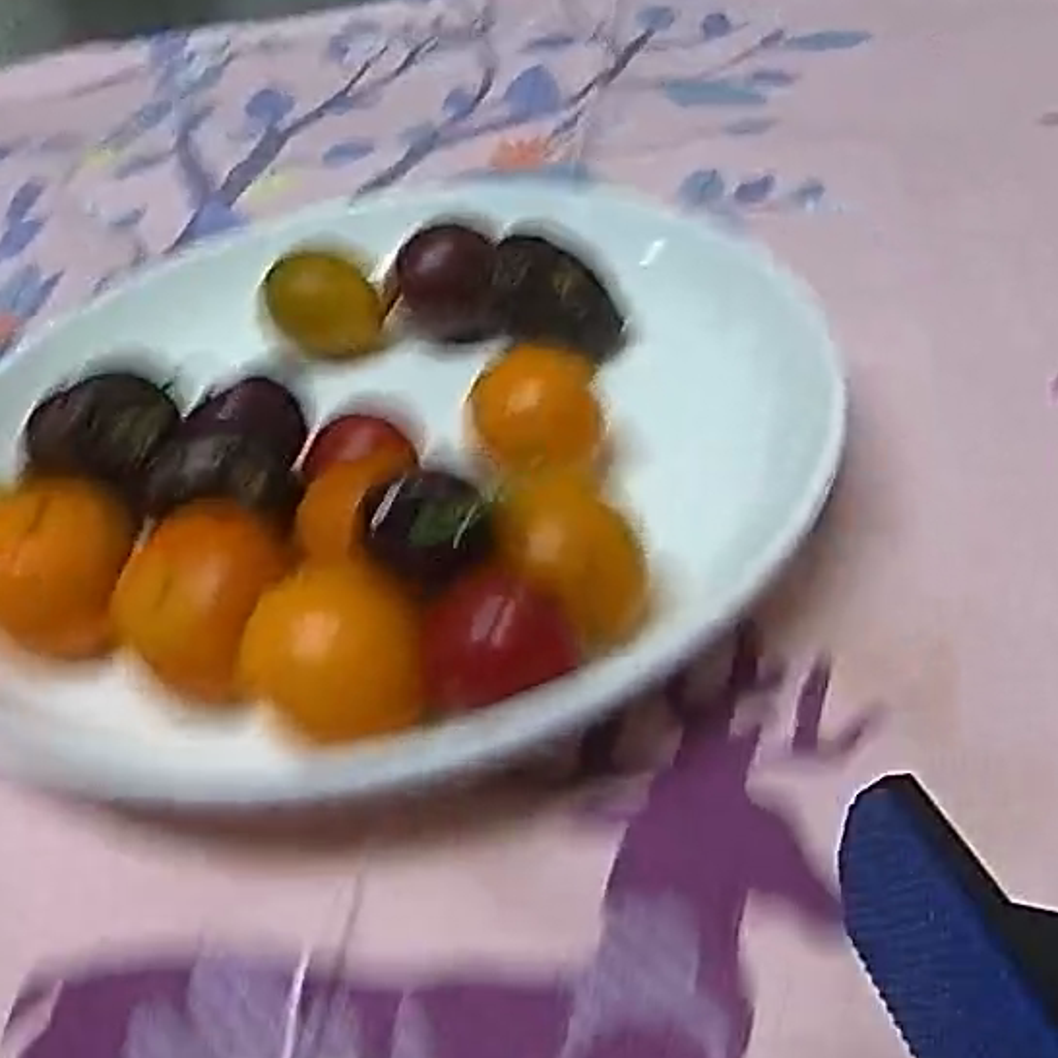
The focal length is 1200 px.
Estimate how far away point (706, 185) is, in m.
0.430
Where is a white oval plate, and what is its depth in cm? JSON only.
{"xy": [721, 392], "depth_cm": 31.2}
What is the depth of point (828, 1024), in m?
0.177
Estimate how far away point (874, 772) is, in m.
0.216
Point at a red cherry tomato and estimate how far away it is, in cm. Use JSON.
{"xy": [495, 638], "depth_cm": 21.9}
